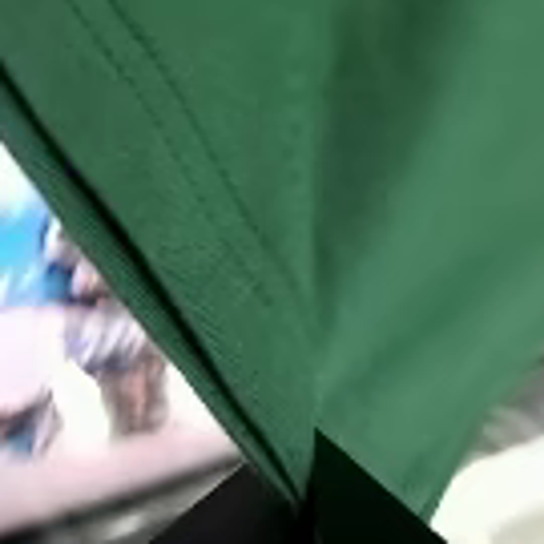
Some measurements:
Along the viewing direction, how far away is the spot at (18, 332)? 25.0 centimeters or so.
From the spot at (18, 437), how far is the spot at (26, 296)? The distance is about 4.7 centimeters.
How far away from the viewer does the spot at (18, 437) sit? 26.8 centimeters.
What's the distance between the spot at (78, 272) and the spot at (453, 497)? Best guess: 18.1 centimeters.
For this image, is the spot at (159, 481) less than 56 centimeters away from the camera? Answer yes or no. Yes
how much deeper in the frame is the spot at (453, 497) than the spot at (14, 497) Around 7.9 centimeters deeper.
